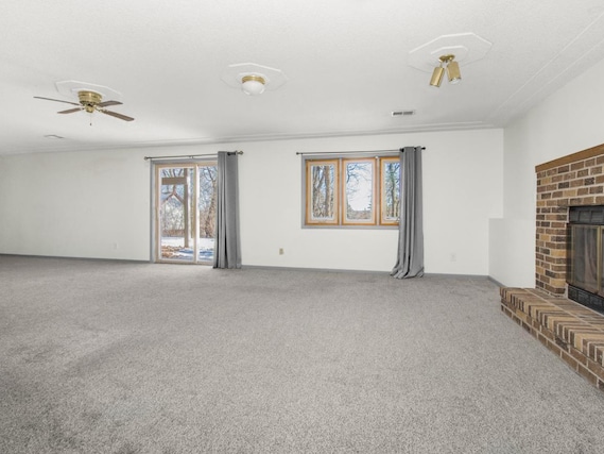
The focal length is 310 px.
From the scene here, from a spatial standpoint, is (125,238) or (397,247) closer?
(397,247)

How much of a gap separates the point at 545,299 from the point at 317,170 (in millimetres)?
3630

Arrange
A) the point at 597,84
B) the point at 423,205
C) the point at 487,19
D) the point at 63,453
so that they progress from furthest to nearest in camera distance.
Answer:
the point at 423,205 → the point at 597,84 → the point at 487,19 → the point at 63,453

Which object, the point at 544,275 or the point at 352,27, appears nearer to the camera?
the point at 352,27

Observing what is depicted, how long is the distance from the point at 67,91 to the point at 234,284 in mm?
2902

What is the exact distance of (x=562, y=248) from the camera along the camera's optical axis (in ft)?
9.49

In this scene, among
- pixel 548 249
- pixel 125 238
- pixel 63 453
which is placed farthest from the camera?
pixel 125 238

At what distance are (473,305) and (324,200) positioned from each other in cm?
285

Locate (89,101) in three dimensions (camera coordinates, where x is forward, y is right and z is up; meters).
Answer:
(3.42, -2.30, 1.36)

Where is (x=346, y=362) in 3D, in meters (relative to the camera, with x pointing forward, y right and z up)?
(2.00, 0.28, -0.86)

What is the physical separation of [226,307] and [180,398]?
1611 mm

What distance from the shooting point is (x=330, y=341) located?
7.65 feet

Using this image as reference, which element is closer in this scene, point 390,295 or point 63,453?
point 63,453

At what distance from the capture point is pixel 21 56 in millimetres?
2658

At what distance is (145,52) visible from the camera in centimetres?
260

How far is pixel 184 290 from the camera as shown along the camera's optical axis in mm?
3947

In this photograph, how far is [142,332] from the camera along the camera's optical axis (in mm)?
2530

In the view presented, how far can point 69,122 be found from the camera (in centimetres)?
465

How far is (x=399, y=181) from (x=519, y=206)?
1.65 m

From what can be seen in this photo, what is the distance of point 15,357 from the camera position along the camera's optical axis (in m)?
2.07

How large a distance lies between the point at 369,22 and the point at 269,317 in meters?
2.47

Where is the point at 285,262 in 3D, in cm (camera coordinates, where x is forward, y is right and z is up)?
(549, -29, -61)

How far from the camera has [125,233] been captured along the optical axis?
6.32 m
